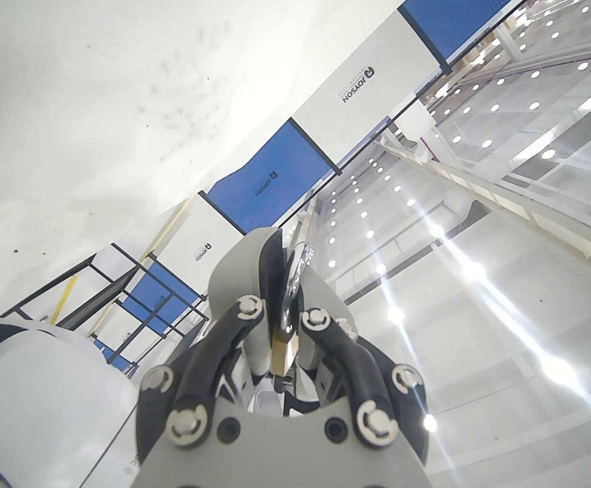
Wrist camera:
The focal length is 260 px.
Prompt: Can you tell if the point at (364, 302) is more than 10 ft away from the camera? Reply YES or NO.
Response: YES

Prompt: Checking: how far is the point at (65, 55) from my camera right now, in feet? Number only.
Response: 0.2

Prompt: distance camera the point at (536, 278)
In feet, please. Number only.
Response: 23.6

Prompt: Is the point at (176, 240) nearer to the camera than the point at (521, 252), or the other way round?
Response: point at (176, 240)

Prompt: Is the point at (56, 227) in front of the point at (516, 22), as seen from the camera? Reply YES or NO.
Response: YES

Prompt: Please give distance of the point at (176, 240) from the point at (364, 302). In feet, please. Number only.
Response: 23.3

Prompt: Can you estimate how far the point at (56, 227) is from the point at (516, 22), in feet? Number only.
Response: 47.8

